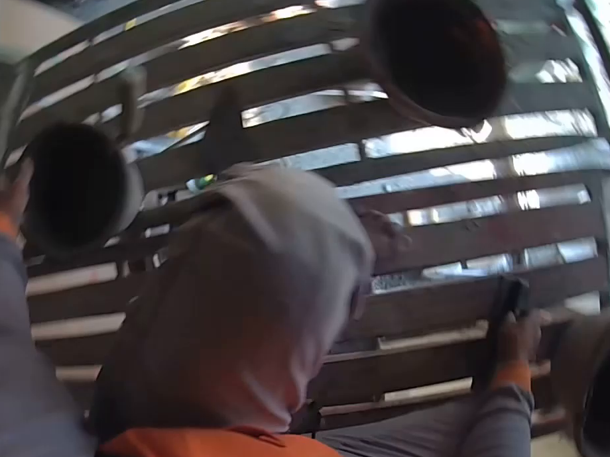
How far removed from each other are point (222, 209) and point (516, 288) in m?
0.579

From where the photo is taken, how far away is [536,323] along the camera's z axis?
22.44 inches

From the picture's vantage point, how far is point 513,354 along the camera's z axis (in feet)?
1.655

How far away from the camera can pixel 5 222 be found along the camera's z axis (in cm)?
42.7

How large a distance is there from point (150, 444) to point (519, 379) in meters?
0.476

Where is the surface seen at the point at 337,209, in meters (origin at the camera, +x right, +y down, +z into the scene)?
(0.020, -0.012, 0.256)

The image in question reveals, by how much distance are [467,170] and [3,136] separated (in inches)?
38.07

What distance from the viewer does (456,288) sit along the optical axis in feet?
2.184

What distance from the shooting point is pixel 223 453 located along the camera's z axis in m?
0.219

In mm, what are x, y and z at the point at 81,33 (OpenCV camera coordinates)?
(-468, -464, 747)

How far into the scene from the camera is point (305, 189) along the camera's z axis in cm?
25.2

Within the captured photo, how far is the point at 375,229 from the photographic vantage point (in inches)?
26.96

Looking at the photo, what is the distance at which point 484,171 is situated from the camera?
0.679 metres

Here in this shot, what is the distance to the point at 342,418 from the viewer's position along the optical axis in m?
0.669

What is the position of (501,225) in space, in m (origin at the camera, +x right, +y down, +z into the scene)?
(0.356, -0.015, 0.671)

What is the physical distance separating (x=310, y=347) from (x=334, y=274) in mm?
48
